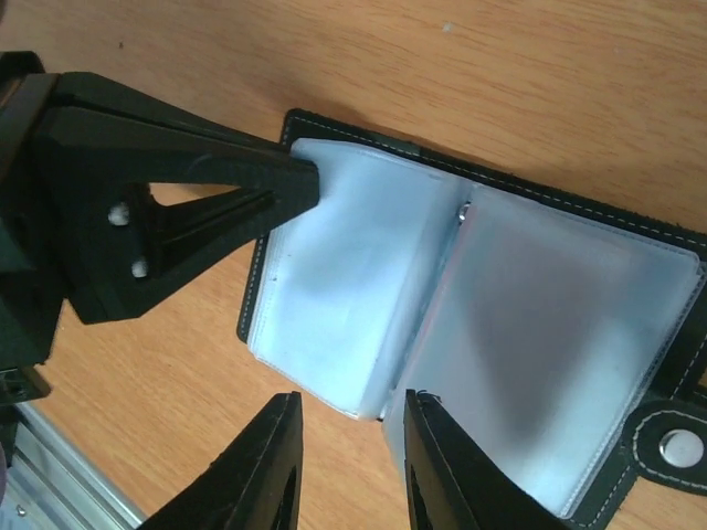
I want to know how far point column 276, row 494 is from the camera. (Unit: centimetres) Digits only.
7.7
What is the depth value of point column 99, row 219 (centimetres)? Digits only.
11.7
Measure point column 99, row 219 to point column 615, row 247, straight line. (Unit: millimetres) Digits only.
140
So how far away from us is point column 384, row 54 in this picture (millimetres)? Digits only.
152
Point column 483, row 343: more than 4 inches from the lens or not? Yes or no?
yes
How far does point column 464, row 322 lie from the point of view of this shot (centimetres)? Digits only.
13.9
